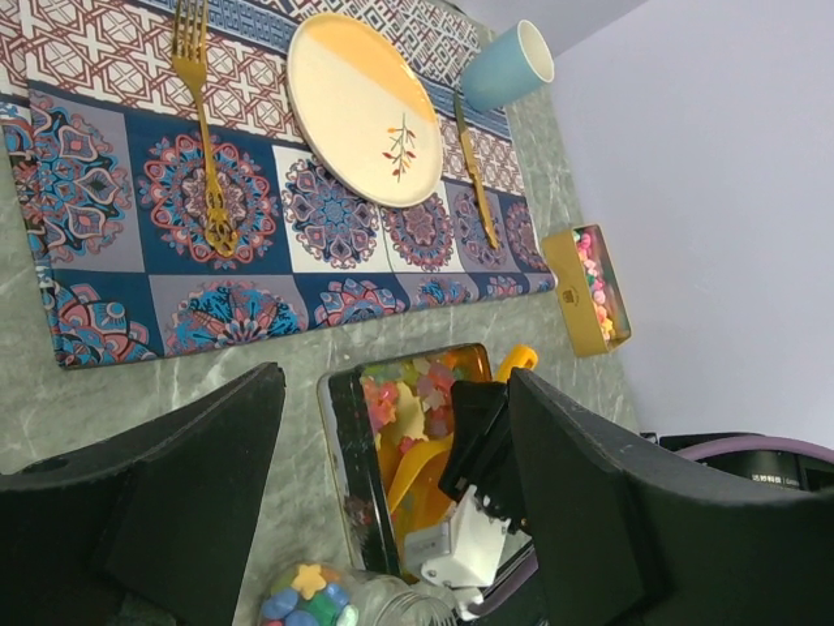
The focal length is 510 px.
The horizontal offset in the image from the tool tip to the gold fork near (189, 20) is 0.179 m left.
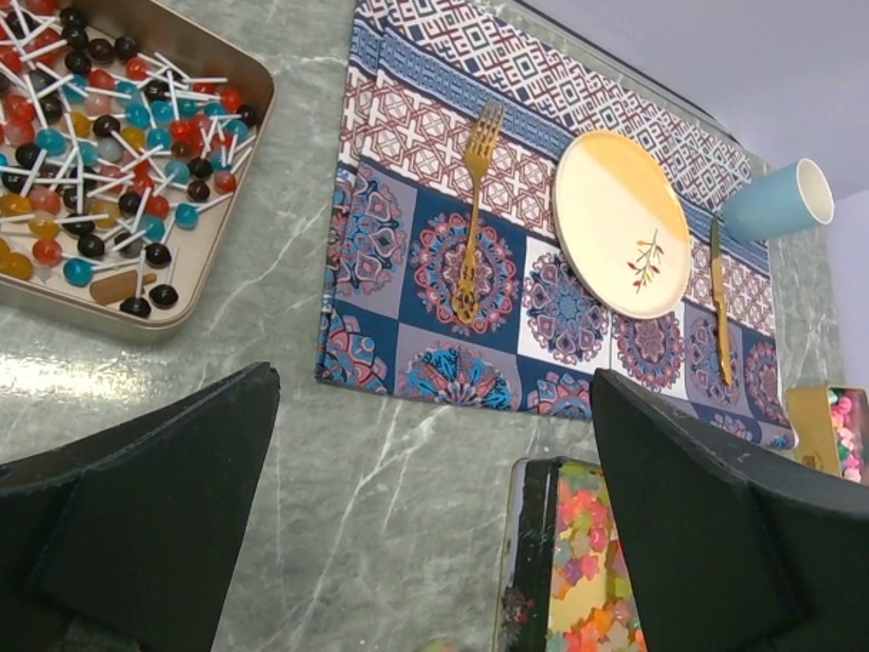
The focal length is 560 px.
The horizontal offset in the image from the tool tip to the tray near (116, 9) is 0.204 m left.
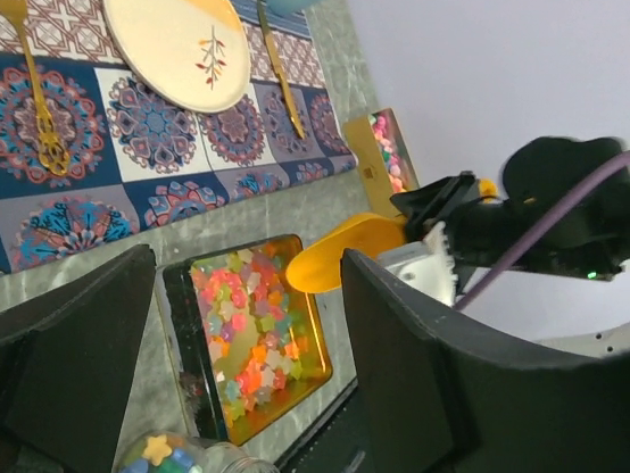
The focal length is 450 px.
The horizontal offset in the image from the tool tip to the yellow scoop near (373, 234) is 0.112 m right.
